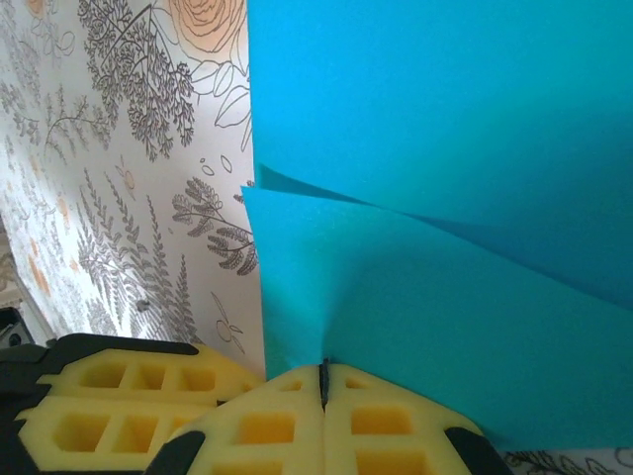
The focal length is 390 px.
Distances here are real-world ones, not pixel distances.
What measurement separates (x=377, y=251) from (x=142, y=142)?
0.104 m

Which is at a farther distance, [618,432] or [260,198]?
[260,198]

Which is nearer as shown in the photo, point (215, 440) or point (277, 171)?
point (215, 440)

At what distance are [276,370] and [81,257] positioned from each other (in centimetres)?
19.8

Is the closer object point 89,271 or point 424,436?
point 424,436

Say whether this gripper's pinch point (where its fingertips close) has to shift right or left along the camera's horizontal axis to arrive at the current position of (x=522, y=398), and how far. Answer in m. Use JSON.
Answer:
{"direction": "right", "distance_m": 0.030}

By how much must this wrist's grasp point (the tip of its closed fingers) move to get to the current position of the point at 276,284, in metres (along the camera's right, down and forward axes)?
(-0.012, -0.024, 0.004)

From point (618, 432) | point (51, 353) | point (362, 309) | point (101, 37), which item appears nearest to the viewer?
point (618, 432)

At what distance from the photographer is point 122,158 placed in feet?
0.504

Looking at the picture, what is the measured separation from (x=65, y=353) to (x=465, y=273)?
0.108 metres

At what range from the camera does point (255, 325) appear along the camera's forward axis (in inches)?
4.50

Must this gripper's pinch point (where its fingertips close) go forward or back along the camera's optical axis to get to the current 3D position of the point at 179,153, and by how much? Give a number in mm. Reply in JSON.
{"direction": "forward", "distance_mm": 26}

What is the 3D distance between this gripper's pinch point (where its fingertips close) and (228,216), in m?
0.052

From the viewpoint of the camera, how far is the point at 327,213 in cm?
7.8

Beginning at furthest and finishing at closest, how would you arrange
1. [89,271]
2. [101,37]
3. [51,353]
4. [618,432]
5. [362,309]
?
1. [89,271]
2. [101,37]
3. [51,353]
4. [362,309]
5. [618,432]

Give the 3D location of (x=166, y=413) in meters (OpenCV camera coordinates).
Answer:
(-0.038, 0.043, 0.095)

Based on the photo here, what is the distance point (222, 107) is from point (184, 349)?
7.3 cm

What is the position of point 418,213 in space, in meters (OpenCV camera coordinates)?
(0.016, -0.004, 0.064)

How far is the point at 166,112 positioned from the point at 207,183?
0.028 metres

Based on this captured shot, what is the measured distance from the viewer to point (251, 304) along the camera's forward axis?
11.3 centimetres

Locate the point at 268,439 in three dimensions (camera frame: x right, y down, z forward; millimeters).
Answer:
(-10, 39, 73)

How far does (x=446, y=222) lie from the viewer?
61mm

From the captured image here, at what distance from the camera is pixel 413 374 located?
7.4cm

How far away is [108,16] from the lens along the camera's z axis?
0.130 m

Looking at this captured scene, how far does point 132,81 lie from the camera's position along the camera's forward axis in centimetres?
13.0

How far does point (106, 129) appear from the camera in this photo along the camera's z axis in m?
0.157
